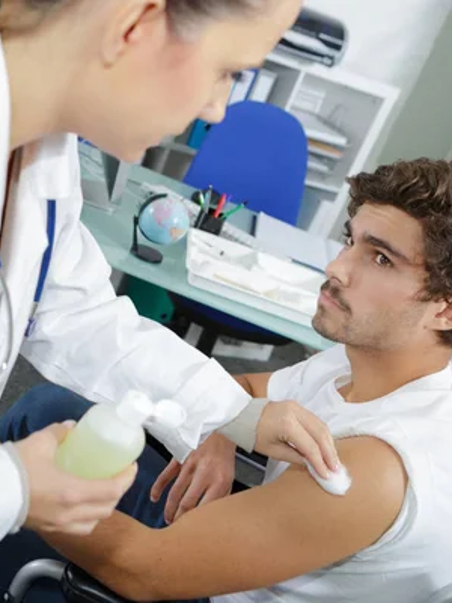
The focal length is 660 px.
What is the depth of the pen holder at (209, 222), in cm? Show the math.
Opposite edges: (196, 219), (222, 227)
Physical size: about 8.8 cm
Size in pixels = sqrt((222 - 196)^2 + (227 - 219)^2) = 27 px
Depth = focal length * physical size / size in pixels = 660 * 8.8 / 27 = 215.1 cm
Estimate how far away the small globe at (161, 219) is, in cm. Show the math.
Opposite edges: (137, 219), (190, 219)
Physical size: about 14.9 cm
Size in pixels = 190 - 137 = 53 px
Depth = focal length * physical size / size in pixels = 660 * 14.9 / 53 = 185.5 cm
